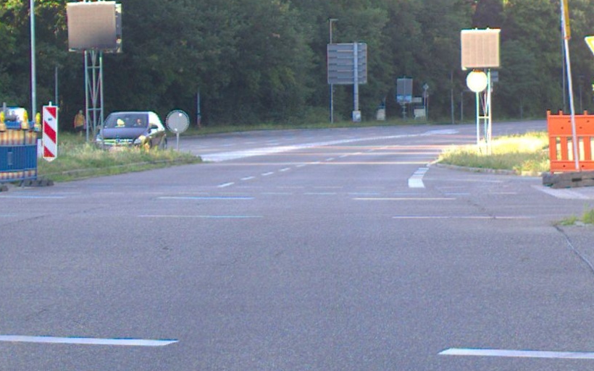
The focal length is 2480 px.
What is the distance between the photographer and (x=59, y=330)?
1497 cm

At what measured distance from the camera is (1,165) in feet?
141

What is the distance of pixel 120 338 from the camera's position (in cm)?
1435

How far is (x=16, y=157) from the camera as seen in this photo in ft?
141
